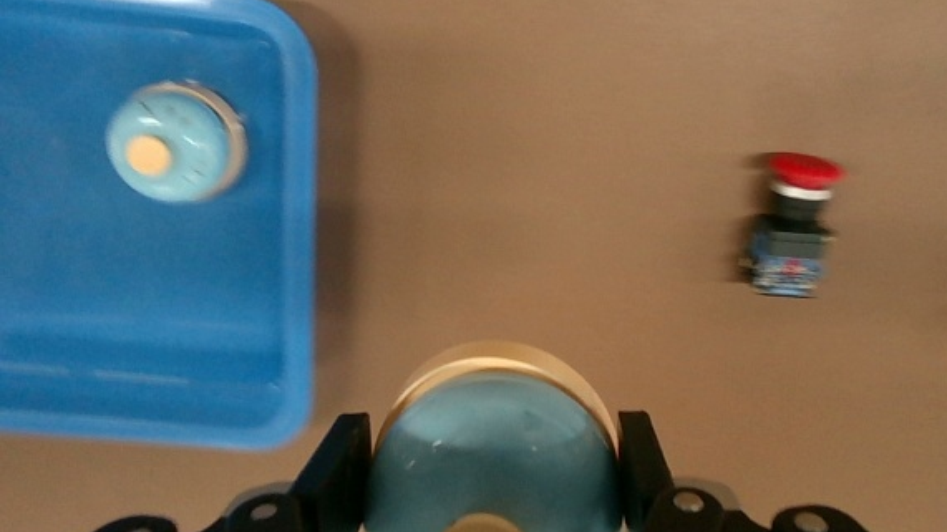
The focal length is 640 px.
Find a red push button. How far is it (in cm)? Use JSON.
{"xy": [790, 224], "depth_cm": 35.7}
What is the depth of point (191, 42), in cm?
34.1
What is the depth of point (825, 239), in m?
0.354
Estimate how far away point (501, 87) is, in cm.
35.4
